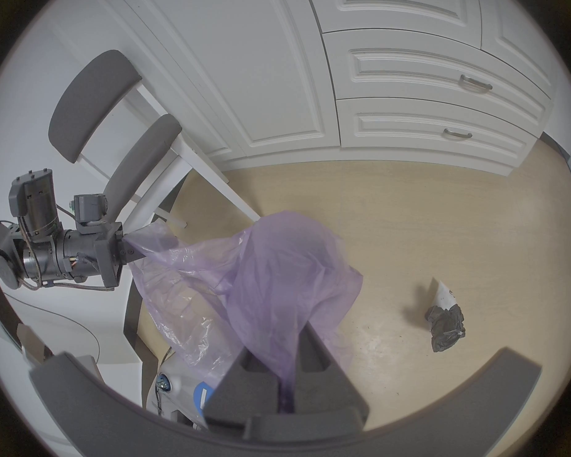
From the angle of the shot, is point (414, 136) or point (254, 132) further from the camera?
point (254, 132)

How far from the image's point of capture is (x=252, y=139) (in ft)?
1.863

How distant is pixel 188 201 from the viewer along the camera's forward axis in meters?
0.850

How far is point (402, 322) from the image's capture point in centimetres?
33.6

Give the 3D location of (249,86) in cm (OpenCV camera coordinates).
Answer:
(-10.2, -41.2, 36.3)

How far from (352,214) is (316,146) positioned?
279 millimetres

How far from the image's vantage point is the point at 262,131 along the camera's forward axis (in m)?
0.524

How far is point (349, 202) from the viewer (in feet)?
1.709

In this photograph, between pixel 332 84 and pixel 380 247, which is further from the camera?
pixel 380 247

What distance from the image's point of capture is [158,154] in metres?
0.213

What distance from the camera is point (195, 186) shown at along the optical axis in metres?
0.884

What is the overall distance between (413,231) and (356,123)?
37.3 cm

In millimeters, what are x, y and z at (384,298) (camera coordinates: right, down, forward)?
(273, 192, 380)

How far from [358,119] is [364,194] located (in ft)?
0.800

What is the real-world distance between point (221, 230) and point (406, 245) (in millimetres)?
694

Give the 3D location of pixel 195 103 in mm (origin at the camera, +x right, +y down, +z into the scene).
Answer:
(-312, -436, 421)

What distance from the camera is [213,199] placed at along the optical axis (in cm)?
77.1

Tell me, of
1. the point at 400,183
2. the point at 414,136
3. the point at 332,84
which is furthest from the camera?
the point at 400,183

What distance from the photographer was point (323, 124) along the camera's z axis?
45.0 cm

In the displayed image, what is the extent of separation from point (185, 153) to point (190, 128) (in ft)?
1.404

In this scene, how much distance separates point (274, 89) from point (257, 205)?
16.68 inches

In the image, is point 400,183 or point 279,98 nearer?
point 279,98

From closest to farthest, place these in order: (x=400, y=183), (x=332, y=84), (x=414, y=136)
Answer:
(x=332, y=84) → (x=414, y=136) → (x=400, y=183)
